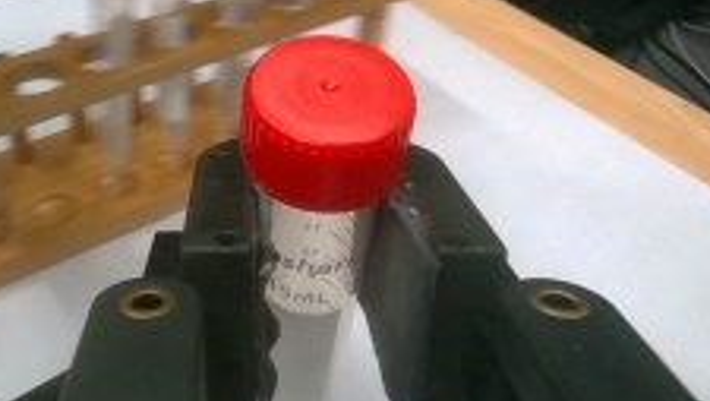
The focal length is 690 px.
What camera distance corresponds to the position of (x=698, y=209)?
37.1cm

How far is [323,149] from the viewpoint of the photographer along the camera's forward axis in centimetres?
6.6

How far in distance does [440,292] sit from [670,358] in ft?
0.863

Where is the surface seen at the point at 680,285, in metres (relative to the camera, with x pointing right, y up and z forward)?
(0.142, -0.037, 0.333)

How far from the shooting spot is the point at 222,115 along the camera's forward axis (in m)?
0.335

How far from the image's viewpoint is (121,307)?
0.064 meters

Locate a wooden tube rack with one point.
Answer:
(52,121)

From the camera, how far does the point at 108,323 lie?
61mm

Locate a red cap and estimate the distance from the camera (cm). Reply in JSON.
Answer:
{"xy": [329, 121], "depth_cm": 6.8}

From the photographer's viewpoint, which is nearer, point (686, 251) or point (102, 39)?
point (102, 39)

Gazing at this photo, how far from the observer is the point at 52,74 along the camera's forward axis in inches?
9.82

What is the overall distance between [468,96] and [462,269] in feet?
1.173

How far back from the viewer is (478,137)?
391 millimetres

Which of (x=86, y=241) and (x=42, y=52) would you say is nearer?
(x=42, y=52)

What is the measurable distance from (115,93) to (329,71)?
0.202 meters

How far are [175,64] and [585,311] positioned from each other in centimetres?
22.4

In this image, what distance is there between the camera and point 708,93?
1.645 meters

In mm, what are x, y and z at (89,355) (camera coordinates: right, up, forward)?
(-23, -14, 58)

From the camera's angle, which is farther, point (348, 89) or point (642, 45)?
point (642, 45)
